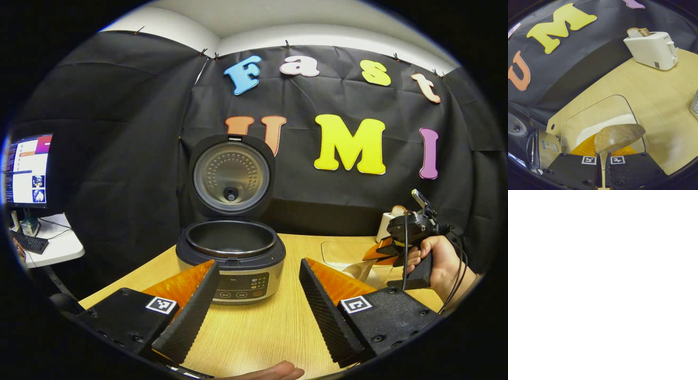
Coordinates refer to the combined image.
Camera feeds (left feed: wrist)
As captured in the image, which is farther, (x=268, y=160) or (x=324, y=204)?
(x=324, y=204)

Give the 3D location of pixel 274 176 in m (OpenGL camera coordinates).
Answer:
(0.051, 0.039, -0.427)

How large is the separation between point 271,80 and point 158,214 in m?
1.00

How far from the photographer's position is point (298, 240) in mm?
649

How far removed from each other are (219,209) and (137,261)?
713 mm

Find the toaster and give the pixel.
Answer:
(387,224)

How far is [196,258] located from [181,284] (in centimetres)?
17.0

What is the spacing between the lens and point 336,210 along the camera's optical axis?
2.191 ft

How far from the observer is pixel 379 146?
55.2cm

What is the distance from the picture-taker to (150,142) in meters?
0.72

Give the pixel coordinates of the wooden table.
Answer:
(264,328)

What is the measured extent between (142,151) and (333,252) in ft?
3.24

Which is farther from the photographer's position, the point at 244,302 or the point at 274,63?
the point at 274,63

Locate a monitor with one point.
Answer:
(27, 168)

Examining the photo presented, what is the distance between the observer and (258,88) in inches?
29.60

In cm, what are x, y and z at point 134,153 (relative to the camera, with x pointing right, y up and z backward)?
(-58.8, 20.1, -66.6)

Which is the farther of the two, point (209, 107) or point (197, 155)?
point (209, 107)

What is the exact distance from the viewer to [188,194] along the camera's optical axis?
856 millimetres

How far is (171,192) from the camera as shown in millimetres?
825

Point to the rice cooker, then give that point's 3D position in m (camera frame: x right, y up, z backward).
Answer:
(231,260), at (-0.037, -0.128, -0.246)

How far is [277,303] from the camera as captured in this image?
278 mm
